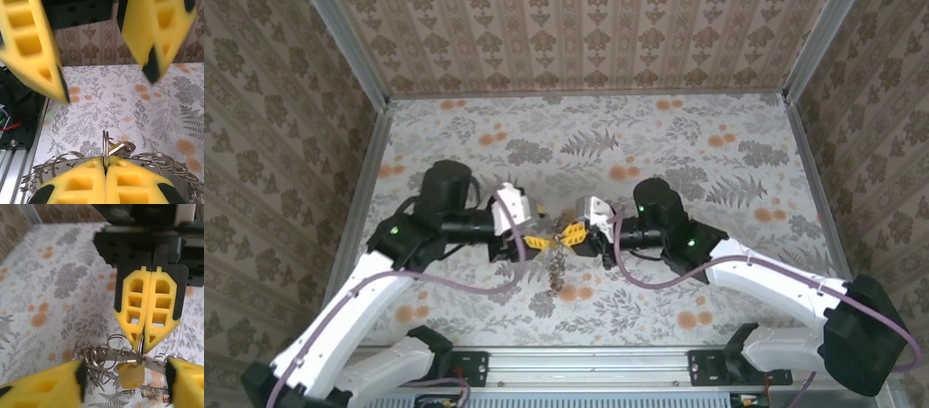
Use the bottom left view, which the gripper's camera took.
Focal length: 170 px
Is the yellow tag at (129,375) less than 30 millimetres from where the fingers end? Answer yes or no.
No.
